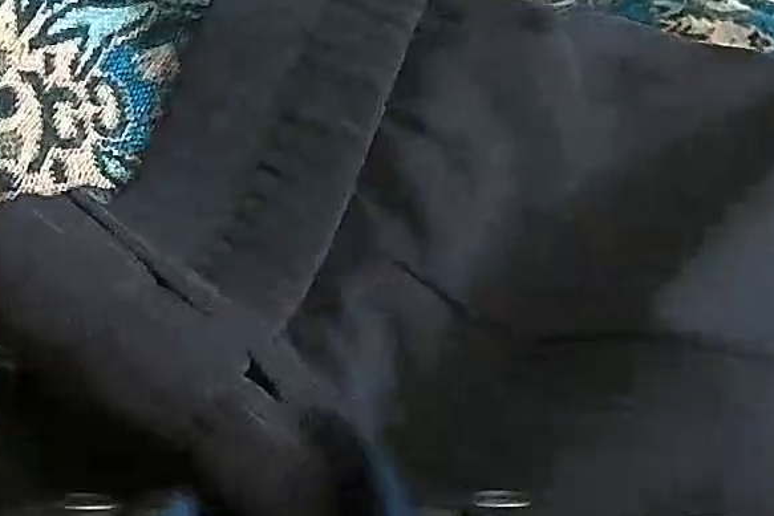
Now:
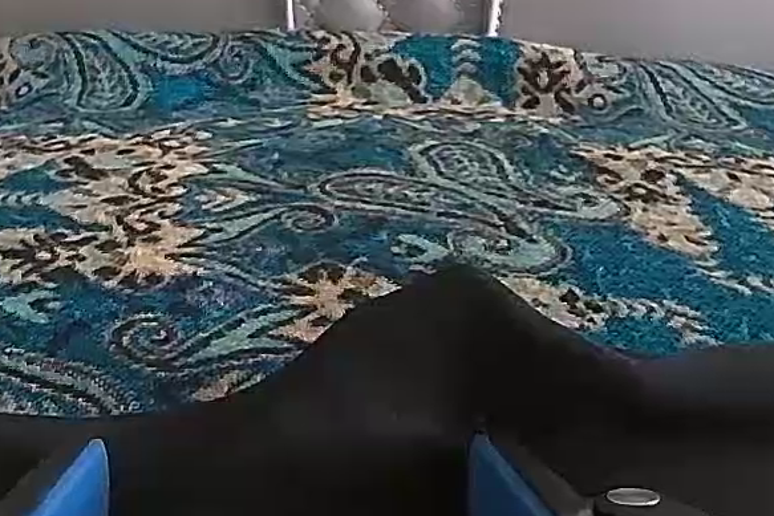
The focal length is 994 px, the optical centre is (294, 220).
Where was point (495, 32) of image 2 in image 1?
out of view
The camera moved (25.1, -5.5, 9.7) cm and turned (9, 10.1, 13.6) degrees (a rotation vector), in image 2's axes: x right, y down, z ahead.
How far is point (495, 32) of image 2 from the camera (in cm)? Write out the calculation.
In image 1: out of view, so can't triangulate
Estimated depth ≈ 37.9 cm
